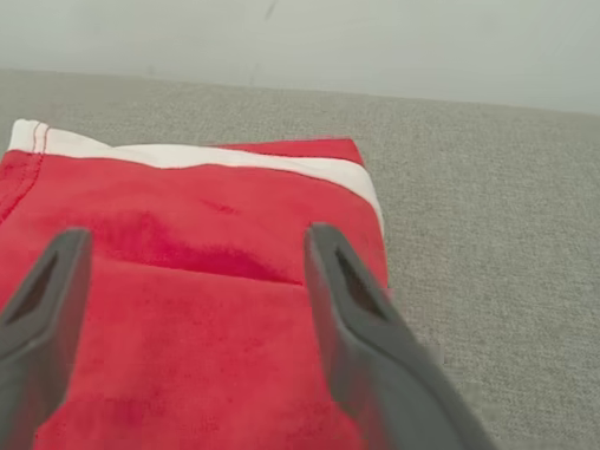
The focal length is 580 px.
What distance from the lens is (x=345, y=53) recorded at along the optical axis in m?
0.51

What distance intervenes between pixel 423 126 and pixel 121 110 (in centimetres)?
18.0

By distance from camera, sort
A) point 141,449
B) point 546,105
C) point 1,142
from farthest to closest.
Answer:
point 546,105 > point 1,142 > point 141,449

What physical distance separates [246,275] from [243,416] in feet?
0.16

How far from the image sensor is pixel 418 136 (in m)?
0.33

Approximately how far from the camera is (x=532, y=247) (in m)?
0.26

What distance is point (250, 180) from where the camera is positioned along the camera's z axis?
22.1cm

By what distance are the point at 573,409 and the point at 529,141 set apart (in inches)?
6.88

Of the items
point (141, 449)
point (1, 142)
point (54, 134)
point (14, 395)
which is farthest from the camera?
point (1, 142)

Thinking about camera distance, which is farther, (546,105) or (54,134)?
(546,105)

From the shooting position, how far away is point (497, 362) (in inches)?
8.27

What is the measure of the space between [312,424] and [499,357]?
8.6 centimetres

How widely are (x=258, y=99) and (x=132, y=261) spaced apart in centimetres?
20.2

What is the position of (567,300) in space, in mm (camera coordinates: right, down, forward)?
(101, 29, 234)

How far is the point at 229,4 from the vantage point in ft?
1.64

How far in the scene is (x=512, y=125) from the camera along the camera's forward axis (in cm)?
35.3

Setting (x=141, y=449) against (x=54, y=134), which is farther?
(x=54, y=134)

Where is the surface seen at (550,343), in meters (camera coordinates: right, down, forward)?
(0.088, 0.042, 0.217)

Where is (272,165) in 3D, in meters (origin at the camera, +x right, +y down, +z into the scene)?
(-0.011, -0.023, 0.228)

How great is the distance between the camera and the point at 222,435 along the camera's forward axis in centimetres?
15.3

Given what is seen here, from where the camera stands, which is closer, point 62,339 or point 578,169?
point 62,339

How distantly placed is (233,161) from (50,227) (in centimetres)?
7.5

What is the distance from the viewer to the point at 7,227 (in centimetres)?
20.2
